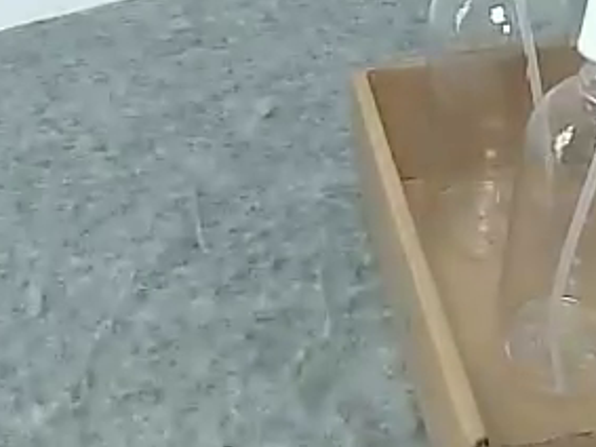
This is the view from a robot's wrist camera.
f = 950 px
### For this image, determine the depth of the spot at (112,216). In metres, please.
0.312 metres or so.

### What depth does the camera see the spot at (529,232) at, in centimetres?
Looks like 23.1 centimetres.

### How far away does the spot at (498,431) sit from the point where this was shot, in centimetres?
24.6 centimetres.

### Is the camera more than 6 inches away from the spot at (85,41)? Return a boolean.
True

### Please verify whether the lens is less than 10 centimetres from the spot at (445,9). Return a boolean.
False

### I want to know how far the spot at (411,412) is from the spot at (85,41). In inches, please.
They're about 8.4 inches apart.

